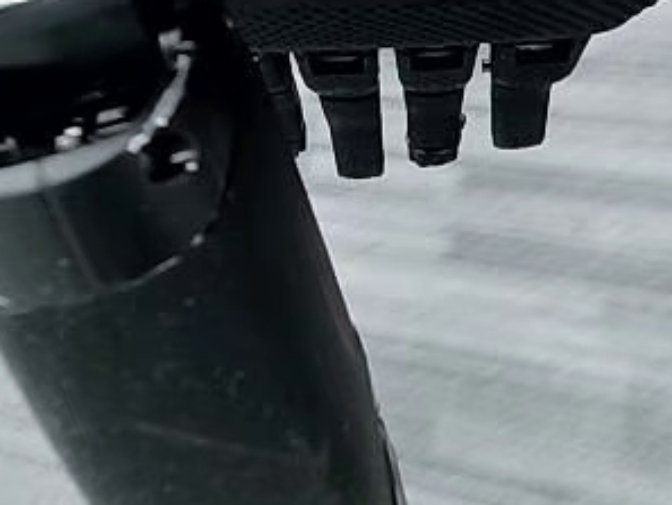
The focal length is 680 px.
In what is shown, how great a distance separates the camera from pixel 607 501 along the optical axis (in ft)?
1.857

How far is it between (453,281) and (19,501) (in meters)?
0.462

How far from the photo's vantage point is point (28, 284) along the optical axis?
5.8 centimetres

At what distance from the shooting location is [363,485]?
0.082 m

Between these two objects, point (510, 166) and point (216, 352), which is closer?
point (216, 352)

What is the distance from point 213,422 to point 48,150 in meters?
0.030

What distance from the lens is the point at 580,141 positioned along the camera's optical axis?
1.954 ft

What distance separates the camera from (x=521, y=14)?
79 mm

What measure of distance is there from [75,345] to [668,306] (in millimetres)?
593

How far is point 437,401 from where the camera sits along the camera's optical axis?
1.970ft

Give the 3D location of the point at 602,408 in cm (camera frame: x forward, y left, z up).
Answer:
(57.3, -22.2, -12.9)

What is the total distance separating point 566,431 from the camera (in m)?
0.577

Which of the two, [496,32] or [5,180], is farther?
[496,32]

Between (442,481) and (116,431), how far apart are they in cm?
56.7

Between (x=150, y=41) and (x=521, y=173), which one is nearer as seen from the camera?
(x=150, y=41)

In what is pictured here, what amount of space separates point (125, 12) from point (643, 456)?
60.3cm

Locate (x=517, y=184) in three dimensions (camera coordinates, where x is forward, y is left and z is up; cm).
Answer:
(60.4, -16.2, 6.2)

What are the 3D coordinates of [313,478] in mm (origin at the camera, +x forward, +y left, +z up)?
(76, 3, -25)

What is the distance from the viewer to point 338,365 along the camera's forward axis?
7.6cm

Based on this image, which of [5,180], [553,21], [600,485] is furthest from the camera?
[600,485]

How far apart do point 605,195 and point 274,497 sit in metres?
0.571

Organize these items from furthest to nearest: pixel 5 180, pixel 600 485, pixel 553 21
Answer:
pixel 600 485
pixel 553 21
pixel 5 180

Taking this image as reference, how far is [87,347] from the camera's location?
0.062m
